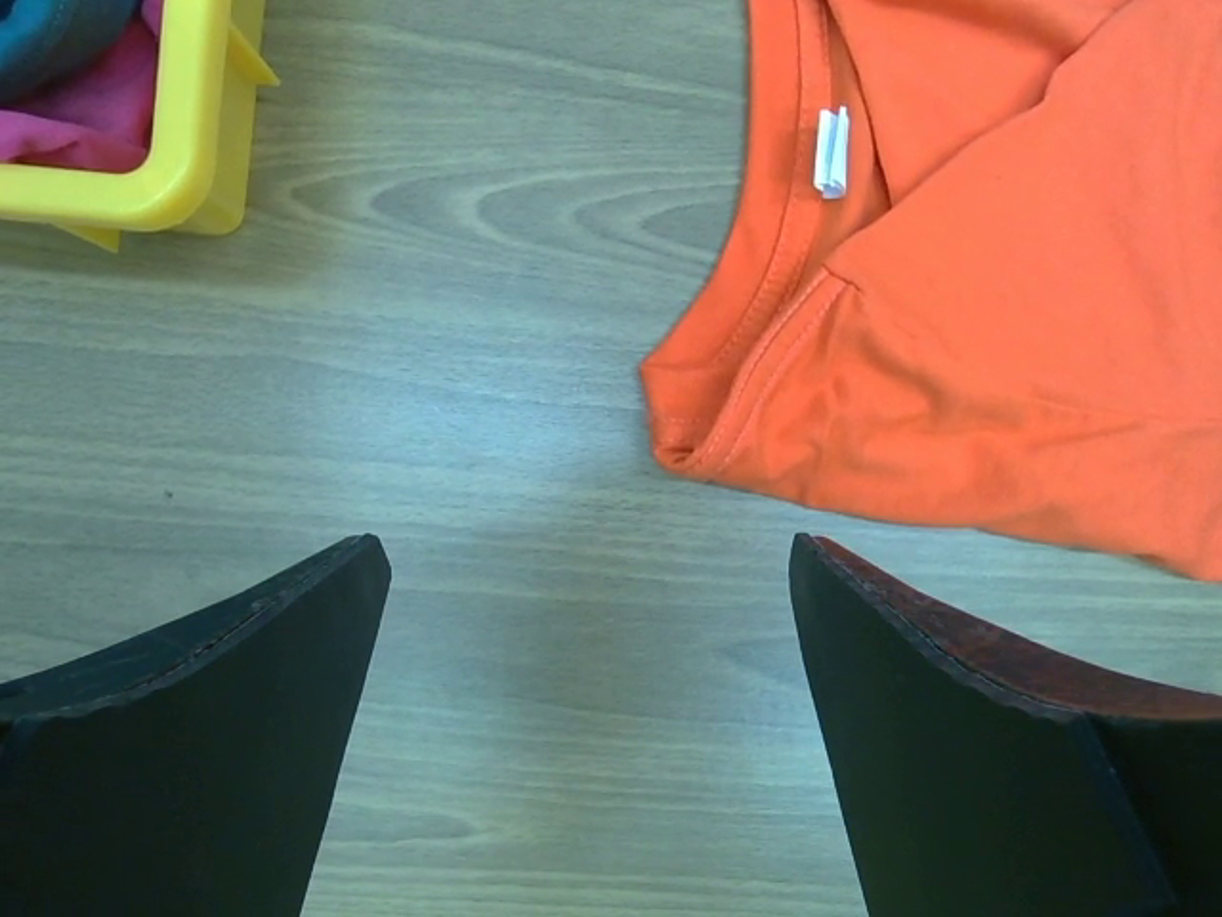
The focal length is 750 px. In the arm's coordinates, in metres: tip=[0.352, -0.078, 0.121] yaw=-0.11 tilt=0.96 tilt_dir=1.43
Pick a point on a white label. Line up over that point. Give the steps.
White label: at (833, 153)
Spot straight below the gripper: (586, 538)
Offset right in the image ≈ 0.081 m
Offset up in the image ≈ 0.124 m
Image right, in the arm's axes = (cos(yaw), sin(yaw)) = (cos(-0.11), sin(-0.11)) = (0.994, -0.110)
Image up, in the arm's axes = (-sin(yaw), cos(yaw)) = (0.110, 0.994)
Move = offset right · image right + offset up · image up = 0.081 · (0.994, -0.110) + 0.124 · (0.110, 0.994) = (0.094, 0.114) m
New position = tip + move = (0.352, -0.078) + (0.094, 0.114) = (0.446, 0.036) m
Length of the move = √(0.094² + 0.114²) = 0.148 m
Lined up already (within 0.02 m)? 0.148 ≥ 0.02, so no
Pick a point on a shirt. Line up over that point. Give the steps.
Shirt: at (993, 287)
Spot straight below the gripper: (586, 538)
Offset right in the image ≈ 0.136 m
Offset up in the image ≈ 0.082 m
Image right, in the arm's axes = (cos(yaw), sin(yaw)) = (cos(-0.11), sin(-0.11)) = (0.994, -0.110)
Image up, in the arm's axes = (-sin(yaw), cos(yaw)) = (0.110, 0.994)
Move = offset right · image right + offset up · image up = 0.136 · (0.994, -0.110) + 0.082 · (0.110, 0.994) = (0.144, 0.067) m
New position = tip + move = (0.352, -0.078) + (0.144, 0.067) = (0.496, -0.011) m
Length of the move = √(0.144² + 0.067²) = 0.159 m
Lined up already (within 0.02 m)? 0.159 ≥ 0.02, so no
